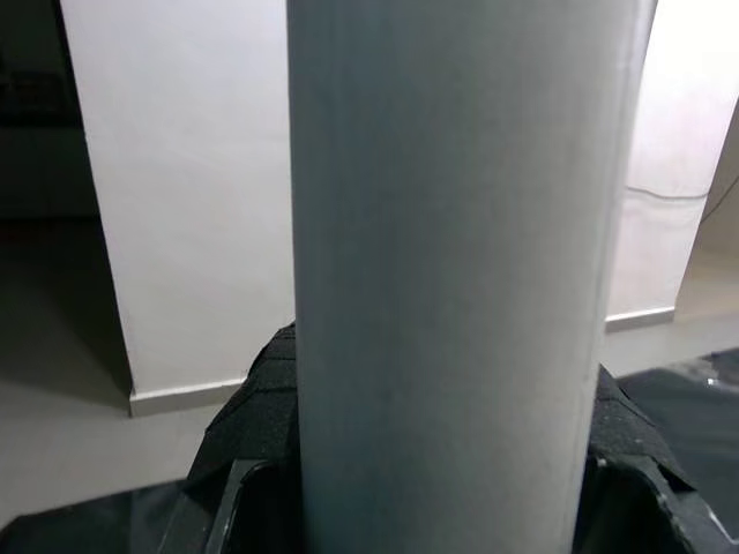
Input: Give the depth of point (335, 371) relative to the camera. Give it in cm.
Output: 5.7cm
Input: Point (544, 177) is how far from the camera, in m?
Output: 0.054m
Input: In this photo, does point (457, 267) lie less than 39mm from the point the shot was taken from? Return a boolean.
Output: false
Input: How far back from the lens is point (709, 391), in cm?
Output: 43.6cm
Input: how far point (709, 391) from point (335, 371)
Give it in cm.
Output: 50.6cm
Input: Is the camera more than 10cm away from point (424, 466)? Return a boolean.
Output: false
